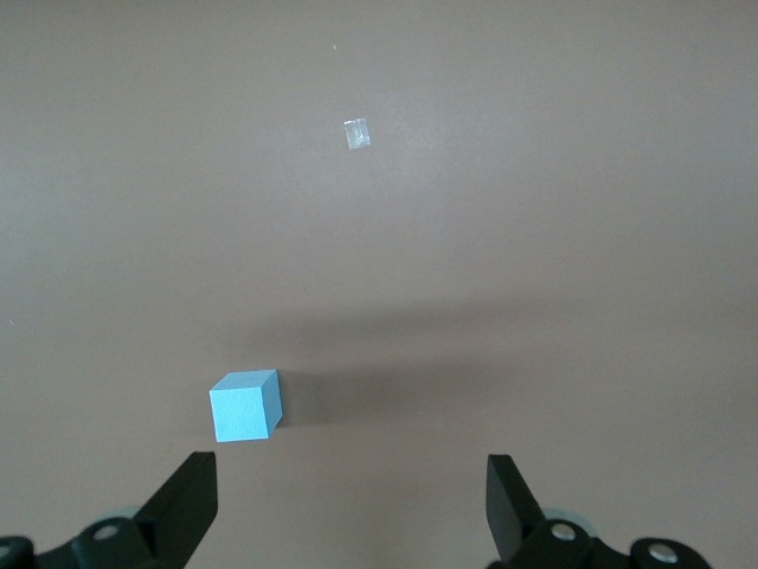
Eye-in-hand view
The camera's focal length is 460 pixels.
(1) Figure out the distance from the fingertips to the sky-blue block. Answer in mm. Reply in plain English.
Solution: Something like 362 mm.
